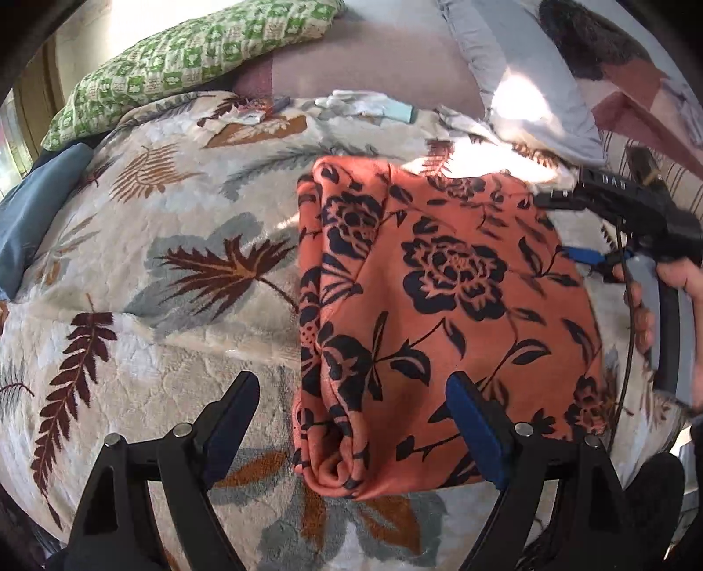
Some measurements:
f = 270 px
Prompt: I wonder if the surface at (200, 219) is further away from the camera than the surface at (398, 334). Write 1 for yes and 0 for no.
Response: 1

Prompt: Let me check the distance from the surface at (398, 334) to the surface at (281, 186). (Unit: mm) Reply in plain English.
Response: Best guess: 213 mm.

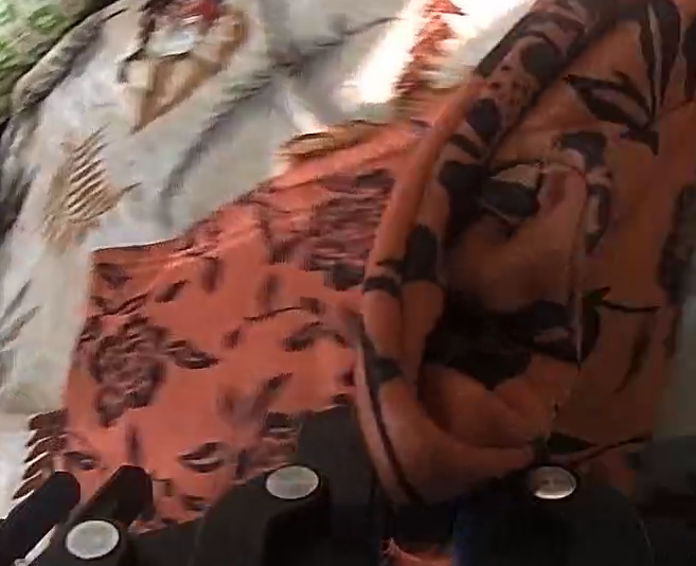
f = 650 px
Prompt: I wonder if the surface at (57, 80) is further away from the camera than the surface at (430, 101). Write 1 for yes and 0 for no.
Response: 1

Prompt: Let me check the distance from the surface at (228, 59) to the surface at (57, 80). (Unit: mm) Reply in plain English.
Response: Best guess: 318 mm.

